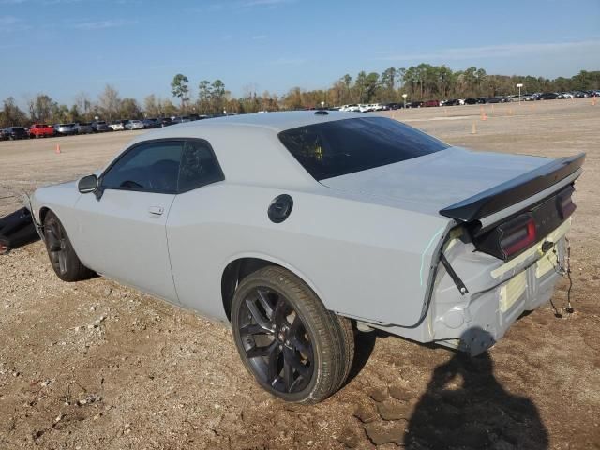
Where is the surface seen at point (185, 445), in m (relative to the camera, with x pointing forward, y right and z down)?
(2.80, -0.61, 1.17)

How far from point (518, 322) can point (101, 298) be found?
3600 mm

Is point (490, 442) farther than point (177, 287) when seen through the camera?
No

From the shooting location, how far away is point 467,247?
2.46 meters

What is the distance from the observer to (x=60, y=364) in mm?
3785

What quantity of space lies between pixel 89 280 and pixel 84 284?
95 mm

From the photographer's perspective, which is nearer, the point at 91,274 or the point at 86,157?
the point at 91,274

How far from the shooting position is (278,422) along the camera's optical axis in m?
2.91

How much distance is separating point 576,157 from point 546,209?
0.59 metres

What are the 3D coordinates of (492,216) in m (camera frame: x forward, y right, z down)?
(2.36, 0.86, -0.04)

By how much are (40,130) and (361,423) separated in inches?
2437

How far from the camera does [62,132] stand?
59719 mm

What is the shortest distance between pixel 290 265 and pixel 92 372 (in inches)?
71.5

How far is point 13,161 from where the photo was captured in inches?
913

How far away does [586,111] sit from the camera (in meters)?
35.4

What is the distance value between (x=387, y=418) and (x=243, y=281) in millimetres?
1098

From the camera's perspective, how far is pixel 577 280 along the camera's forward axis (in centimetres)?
448

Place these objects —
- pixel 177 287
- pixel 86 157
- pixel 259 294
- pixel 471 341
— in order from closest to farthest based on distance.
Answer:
pixel 471 341 → pixel 259 294 → pixel 177 287 → pixel 86 157

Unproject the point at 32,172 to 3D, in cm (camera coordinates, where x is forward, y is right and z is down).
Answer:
(1738, -883, -175)

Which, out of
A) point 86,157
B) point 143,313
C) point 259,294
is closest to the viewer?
point 259,294

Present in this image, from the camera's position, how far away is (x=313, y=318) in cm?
271

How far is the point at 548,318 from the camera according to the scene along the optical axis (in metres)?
3.82

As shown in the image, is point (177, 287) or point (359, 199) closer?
point (359, 199)
